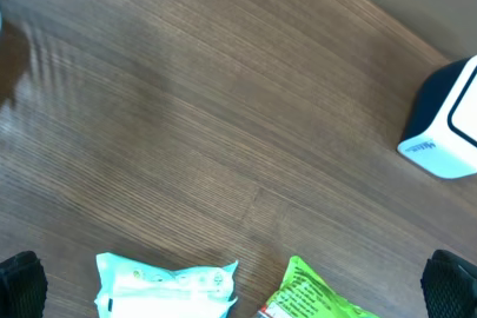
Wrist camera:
Measured sideways from the fingers, the position of the packet at (163, 306) is 6 cm left.
Along where the gripper points, the separation between its tips and the packet at (163, 306) is 15 cm.
In the gripper frame, the vertical correction needed to align with the packet at (163, 306) is 19 cm down.
